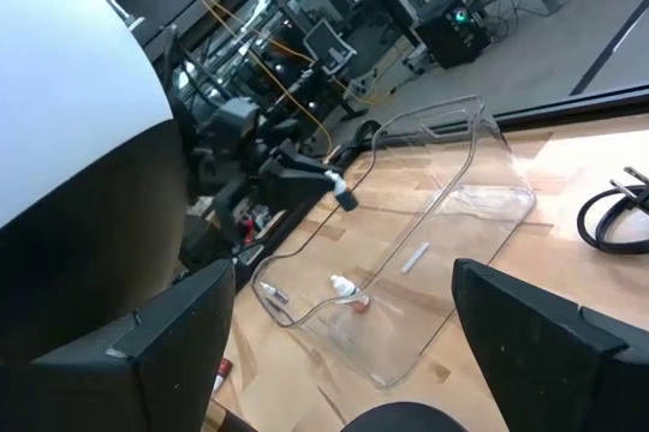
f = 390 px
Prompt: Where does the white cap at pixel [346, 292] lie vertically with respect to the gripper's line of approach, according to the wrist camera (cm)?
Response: down by 19.5 cm

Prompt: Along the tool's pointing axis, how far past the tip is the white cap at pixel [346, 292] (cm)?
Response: 30.9 cm

